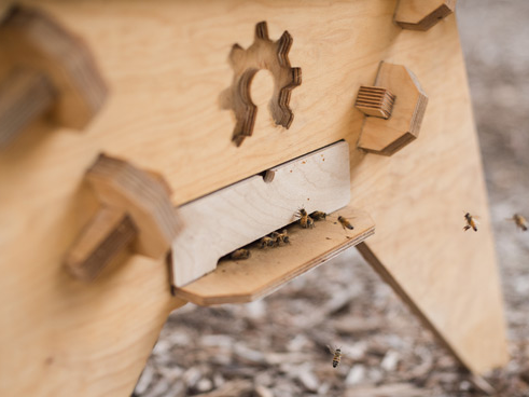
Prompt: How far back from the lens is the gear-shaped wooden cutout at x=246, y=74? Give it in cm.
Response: 62.0

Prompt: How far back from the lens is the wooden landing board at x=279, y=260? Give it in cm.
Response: 65.2

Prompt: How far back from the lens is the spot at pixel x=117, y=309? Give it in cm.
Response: 59.9

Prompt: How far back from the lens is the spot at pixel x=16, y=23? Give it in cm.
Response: 49.4

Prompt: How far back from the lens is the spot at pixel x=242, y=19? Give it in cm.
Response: 60.4

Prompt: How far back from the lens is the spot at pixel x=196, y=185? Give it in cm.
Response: 61.5

